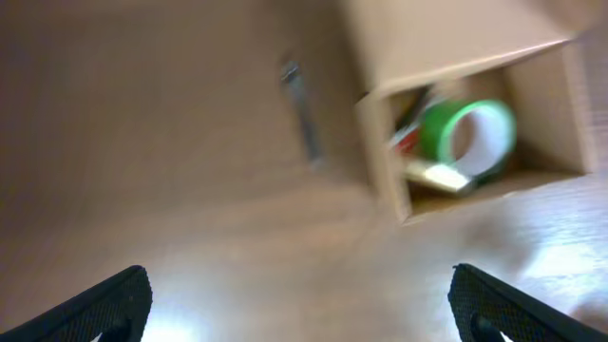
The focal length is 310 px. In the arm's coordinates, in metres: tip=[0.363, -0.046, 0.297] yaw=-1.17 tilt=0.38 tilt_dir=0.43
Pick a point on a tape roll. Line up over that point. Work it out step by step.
Tape roll: at (488, 114)
Where the gripper would land: (307, 178)
Offset right in the picture: about 0.208 m
Offset up in the picture: about 0.080 m
Picture right, in the arm's axes = (cos(yaw), sin(yaw)) = (cos(-1.17), sin(-1.17)) = (0.390, -0.921)
Picture up, in the arm's axes = (-sin(yaw), cos(yaw)) = (0.921, 0.390)
Move = offset right * picture right + offset up * picture up = 0.208 * (0.390, -0.921) + 0.080 * (0.921, 0.390) = (0.155, -0.160) m
Target = tip + move = (0.363, -0.046) + (0.155, -0.160) = (0.518, -0.206) m
Length of the move = sqrt(0.155^2 + (-0.160)^2) = 0.223 m
Lined up already (within 0.02 m)? 0.223 >= 0.02, so no
